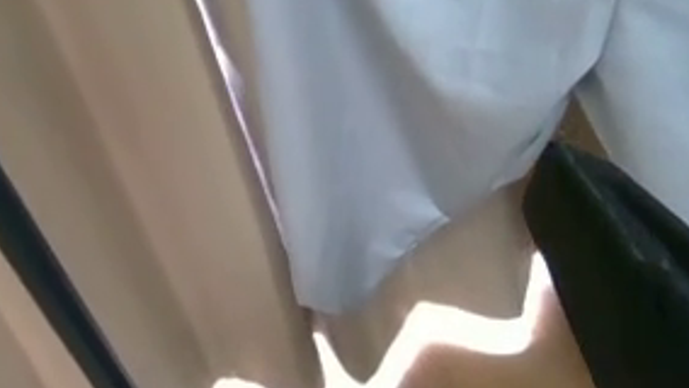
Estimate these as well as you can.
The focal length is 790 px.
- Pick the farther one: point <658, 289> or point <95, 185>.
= point <95, 185>
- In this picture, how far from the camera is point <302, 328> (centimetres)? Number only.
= 82.0
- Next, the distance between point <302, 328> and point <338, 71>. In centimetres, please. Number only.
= 43.8
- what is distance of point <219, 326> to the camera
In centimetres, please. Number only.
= 79.1
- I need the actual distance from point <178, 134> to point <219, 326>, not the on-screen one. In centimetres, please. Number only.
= 24.4
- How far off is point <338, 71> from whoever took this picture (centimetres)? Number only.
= 43.5
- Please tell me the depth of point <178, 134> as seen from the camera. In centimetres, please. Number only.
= 62.9
